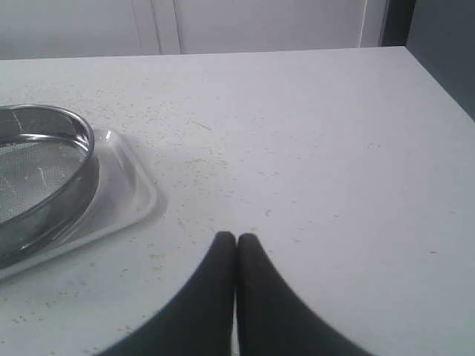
Seen from the camera, to align the gripper with the sieve, should I move the sieve left or right?
Right
If this image were spun half a turn, would the gripper appear left of the sieve?
Yes
